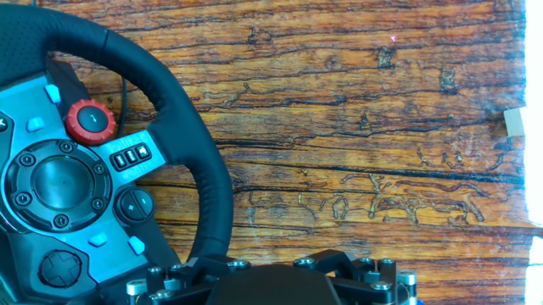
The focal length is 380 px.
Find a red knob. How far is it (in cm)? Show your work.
Location: (91, 124)
Opposite edges: (81, 141), (100, 103)
Apparent size = √((100 - 81)² + (141 - 103)²) = 42 px
Real size ≈ 3.4 cm
Distance from the camera = focal length · real size / apparent size = 380 · 3.4 / 42 = 30.8 cm
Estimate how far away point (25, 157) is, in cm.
26.9
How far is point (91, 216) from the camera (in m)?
0.28
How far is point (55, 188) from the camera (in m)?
0.28
